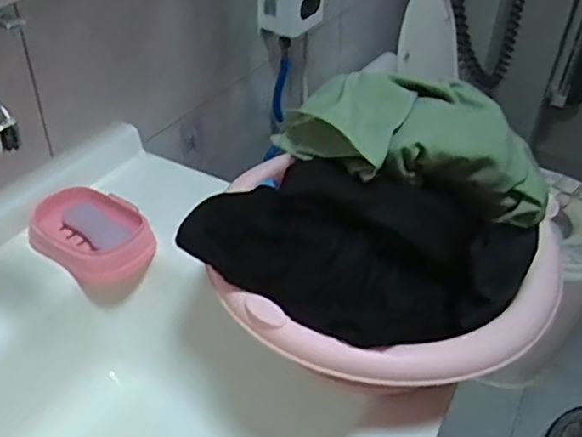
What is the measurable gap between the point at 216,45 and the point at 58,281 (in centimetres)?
51.1

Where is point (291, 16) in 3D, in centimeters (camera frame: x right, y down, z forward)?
(0.0, -34.0, 101.4)

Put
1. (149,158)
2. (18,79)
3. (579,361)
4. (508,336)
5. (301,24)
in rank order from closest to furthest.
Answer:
(508,336) → (18,79) → (149,158) → (301,24) → (579,361)

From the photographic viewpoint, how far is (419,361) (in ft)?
1.380

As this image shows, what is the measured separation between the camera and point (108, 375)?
655 millimetres

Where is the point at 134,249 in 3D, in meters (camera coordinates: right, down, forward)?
(-0.167, 0.033, 0.645)

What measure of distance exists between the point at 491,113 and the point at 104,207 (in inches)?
16.38

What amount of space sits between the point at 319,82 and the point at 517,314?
85.2 cm

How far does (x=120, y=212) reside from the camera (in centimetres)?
65.9

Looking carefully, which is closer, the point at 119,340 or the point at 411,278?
the point at 411,278

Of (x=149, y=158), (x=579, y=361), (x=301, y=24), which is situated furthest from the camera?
(x=579, y=361)

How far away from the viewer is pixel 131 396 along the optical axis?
664mm

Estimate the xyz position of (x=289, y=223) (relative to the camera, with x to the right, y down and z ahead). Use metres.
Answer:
(-0.001, 0.003, 0.450)

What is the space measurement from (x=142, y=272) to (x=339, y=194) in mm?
307

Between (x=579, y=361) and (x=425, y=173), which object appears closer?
(x=425, y=173)

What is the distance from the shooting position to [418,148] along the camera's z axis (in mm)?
435

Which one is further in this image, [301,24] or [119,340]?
[301,24]

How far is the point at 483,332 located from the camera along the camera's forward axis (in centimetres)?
43.8

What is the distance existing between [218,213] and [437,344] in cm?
19.2

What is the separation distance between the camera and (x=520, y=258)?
0.457m

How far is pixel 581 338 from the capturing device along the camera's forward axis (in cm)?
167.9

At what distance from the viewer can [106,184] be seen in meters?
0.747

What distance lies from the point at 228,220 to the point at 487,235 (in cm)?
19.7
